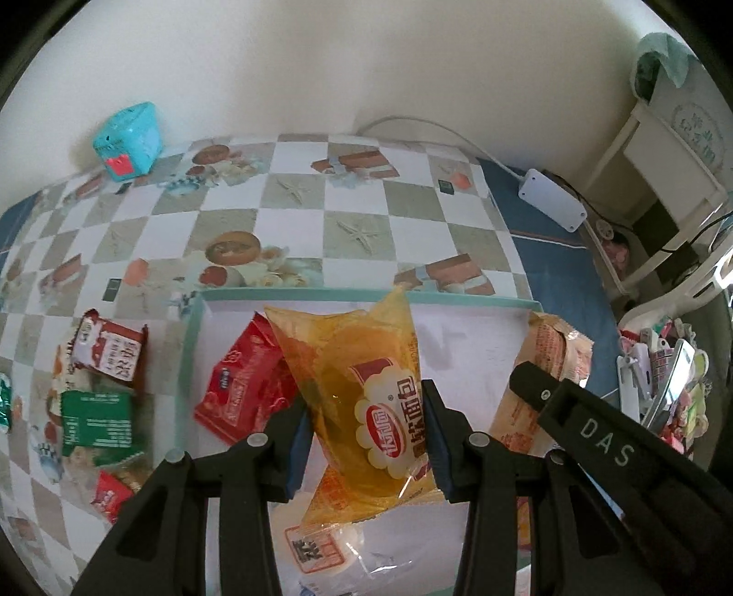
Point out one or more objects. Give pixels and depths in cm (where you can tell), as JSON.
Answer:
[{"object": "yellow bread packet", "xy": [367, 394], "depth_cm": 9.4}, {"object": "green packet", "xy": [96, 422]}, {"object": "teal-rimmed tray", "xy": [293, 294], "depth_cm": 19.5}, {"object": "red packet", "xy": [243, 390], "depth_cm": 14.3}, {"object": "checked tabletop", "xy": [293, 220], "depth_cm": 25.6}, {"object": "clear-wrapped bun", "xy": [321, 555]}]

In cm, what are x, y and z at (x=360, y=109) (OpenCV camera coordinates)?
(-0.6, -27.9, 30.7)

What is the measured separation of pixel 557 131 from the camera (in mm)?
318

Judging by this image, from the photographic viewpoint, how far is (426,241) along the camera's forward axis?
0.893 feet

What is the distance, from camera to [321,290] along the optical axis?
0.197 m

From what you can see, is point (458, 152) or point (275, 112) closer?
point (275, 112)

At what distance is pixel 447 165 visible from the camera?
0.337 meters

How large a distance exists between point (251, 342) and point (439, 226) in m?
0.227

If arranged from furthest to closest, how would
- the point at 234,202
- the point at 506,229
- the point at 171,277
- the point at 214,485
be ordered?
the point at 506,229 → the point at 234,202 → the point at 171,277 → the point at 214,485

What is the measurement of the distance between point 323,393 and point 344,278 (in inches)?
5.97

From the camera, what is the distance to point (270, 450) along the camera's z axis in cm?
7.3

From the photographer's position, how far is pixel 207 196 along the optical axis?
25.4 centimetres

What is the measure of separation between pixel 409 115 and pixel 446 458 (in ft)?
1.334

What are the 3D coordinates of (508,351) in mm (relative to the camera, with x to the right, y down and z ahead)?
(132, 33, 235)

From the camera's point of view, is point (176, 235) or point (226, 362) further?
point (176, 235)

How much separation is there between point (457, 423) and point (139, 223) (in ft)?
1.124

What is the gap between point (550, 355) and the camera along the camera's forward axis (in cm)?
12.9

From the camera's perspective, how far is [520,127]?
32.3cm
